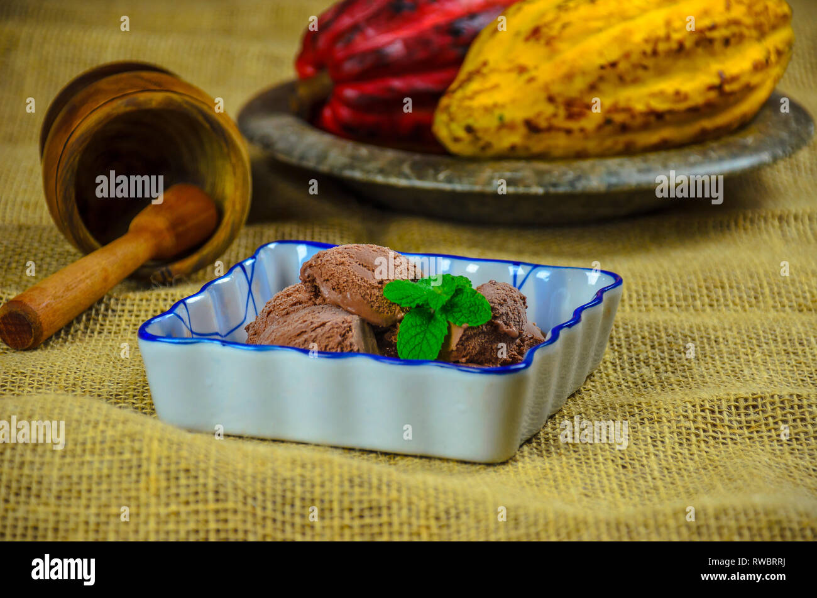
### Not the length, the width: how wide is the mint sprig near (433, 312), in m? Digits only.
0.030

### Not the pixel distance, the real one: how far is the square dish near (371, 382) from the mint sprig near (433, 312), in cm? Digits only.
3.4

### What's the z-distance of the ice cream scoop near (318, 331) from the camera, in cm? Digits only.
41.3

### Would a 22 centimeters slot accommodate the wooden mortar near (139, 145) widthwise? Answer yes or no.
Yes

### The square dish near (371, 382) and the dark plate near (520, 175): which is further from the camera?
dark plate

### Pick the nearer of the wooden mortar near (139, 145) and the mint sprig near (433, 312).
mint sprig

